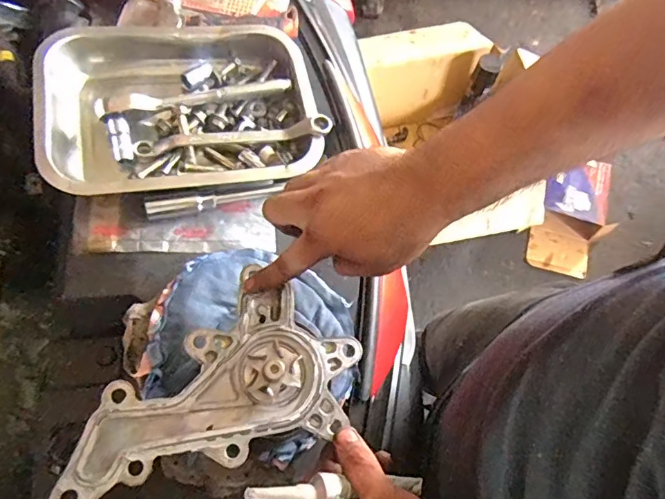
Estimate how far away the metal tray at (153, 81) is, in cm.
48.9
